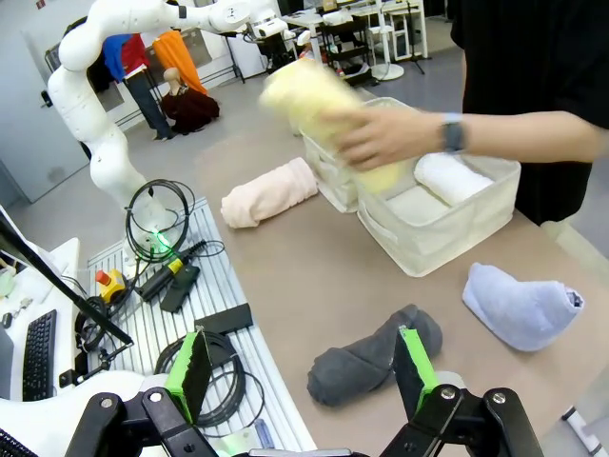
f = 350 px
Which way could the light blue cone at pixel column 520, row 305 slide in the image and risk hitting the pale pink roll at pixel column 269, row 191, left or right?
left
If the arm is centered on the dark grey roll at pixel column 373, row 354 and needs to be centered on the pale pink roll at pixel column 269, row 191, does it move left or right in the camera view?
left
If they were matching objects, which would take up fewer pixels in this wrist-camera shot, the dark grey roll at pixel column 373, row 354 or the pale pink roll at pixel column 269, row 191?
the pale pink roll
The light blue cone at pixel column 520, row 305 should sit in the middle of the final image. Trimming is not allowed, only adding canvas: which side, right or left?
right
Would a camera move just long enough to touch the light blue cone at pixel column 520, row 305 be too short to touch the pale pink roll at pixel column 269, row 191?
yes
